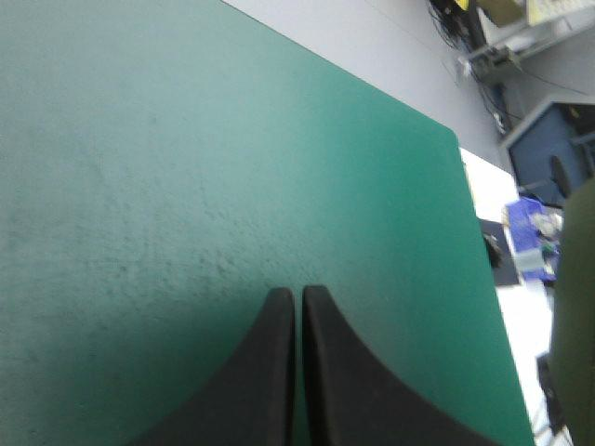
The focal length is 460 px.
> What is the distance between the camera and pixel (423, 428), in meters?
0.060 meters.
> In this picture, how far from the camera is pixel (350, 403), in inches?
2.7 inches.
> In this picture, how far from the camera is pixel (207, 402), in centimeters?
6.9 centimeters.
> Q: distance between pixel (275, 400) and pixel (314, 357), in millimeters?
19 millimeters.
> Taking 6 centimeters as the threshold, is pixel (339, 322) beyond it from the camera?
Yes.
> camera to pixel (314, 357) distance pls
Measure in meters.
0.088 meters.
